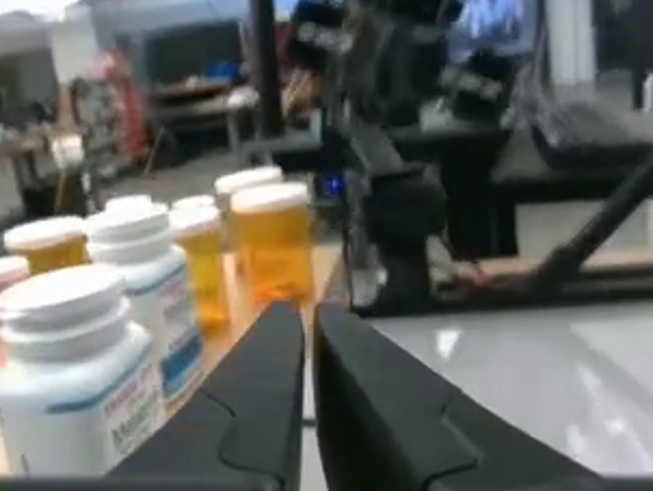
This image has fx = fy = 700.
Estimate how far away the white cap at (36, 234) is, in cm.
41.1
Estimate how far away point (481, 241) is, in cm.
117.3
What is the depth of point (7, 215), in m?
4.645
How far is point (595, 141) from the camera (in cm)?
108.4
